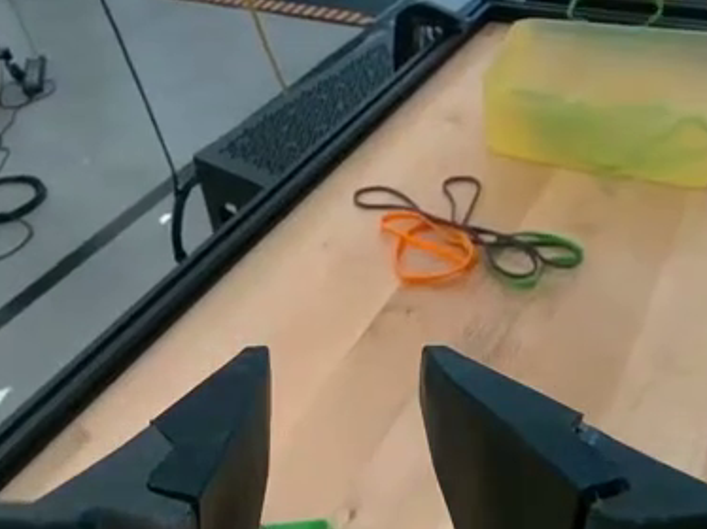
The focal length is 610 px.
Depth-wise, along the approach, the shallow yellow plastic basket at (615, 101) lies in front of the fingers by 13.9 in.
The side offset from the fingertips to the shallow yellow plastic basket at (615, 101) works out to 8.6 in to the right.
